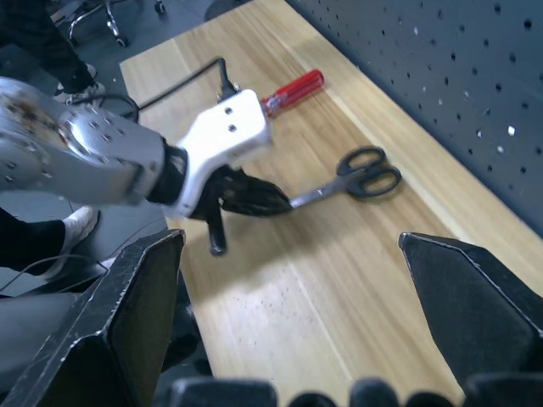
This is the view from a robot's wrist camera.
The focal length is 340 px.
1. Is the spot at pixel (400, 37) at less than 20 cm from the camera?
No
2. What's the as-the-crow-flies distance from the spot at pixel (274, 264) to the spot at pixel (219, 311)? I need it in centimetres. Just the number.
6.3
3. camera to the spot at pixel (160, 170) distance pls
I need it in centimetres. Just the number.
25.0
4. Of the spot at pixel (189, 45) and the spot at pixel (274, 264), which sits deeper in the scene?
spot at pixel (189, 45)
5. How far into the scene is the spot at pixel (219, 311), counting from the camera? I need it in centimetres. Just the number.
29.0
